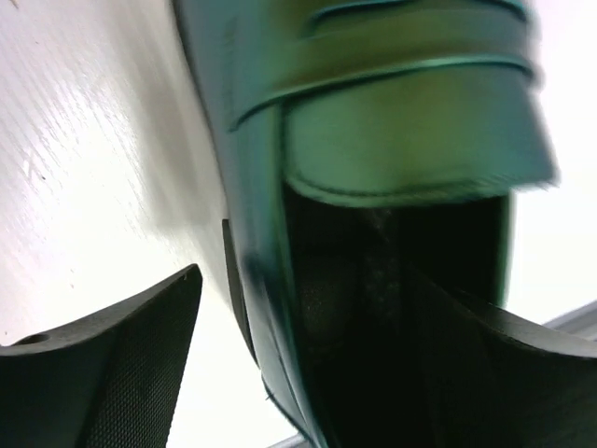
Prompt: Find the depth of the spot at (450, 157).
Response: About 8.4 centimeters

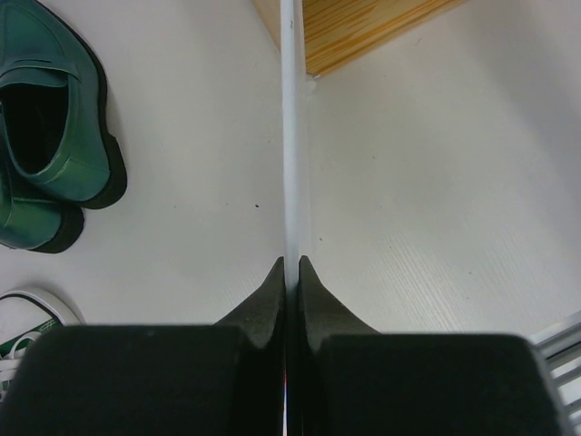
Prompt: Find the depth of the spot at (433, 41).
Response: About 45.2 centimeters

